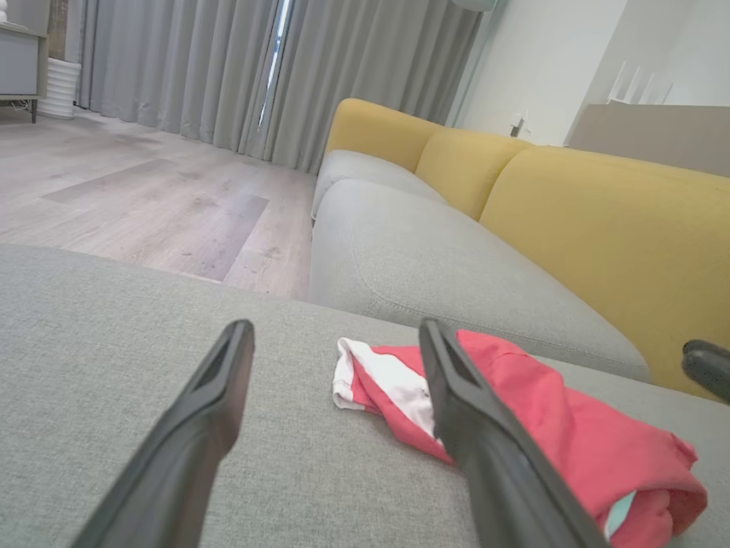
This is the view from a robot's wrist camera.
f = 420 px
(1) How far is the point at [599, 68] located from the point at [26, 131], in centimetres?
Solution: 278.1 cm
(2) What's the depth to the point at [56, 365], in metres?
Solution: 0.232 m
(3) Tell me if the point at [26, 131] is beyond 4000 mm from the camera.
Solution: no
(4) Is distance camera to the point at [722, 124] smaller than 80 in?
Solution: yes
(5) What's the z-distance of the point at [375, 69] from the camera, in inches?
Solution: 134.3 in
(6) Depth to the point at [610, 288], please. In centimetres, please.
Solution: 94.6 cm
